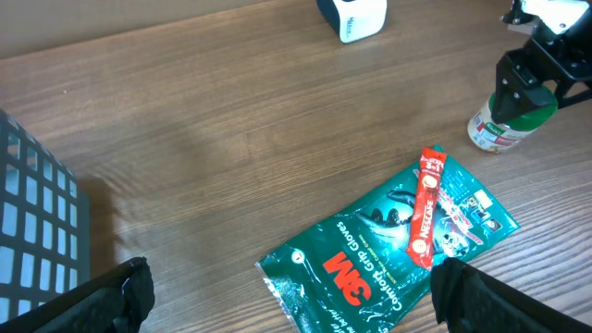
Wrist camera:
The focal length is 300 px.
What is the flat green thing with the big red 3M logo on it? It's a package of 3M Comfort Grip Gloves.
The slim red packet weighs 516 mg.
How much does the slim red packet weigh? It weighs 516 mg.
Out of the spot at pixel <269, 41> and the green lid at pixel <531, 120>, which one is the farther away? spot at pixel <269, 41>
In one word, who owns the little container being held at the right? Unknown.
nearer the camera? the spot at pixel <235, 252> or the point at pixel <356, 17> spot at pixel <235, 252>
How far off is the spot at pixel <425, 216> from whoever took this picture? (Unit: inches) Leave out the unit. 14.1
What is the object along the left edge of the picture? It's a grey plastic basket with a grid of openings in its side.
